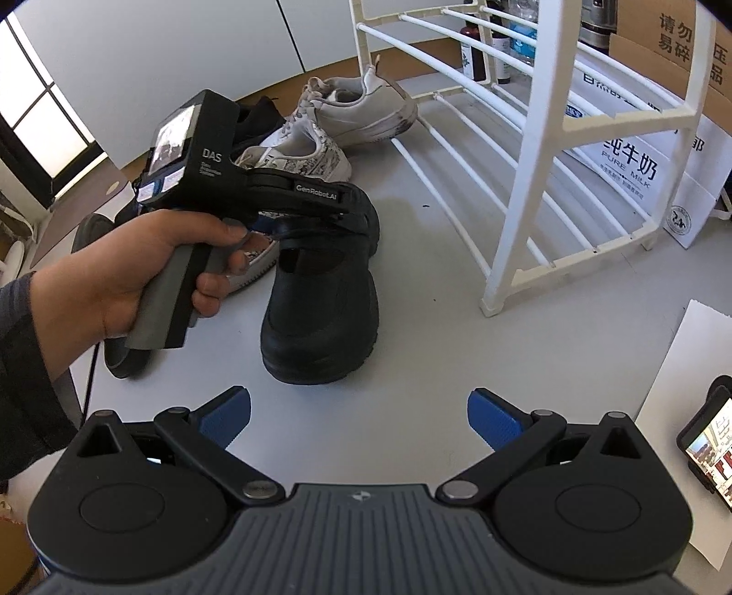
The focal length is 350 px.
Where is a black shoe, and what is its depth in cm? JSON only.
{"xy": [321, 319], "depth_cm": 31.2}
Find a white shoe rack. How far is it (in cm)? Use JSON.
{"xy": [550, 133], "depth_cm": 16.2}
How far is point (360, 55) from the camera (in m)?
0.42
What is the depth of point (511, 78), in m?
0.52
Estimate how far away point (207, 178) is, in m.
0.20
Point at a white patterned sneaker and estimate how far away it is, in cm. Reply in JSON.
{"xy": [367, 108], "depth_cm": 40.7}
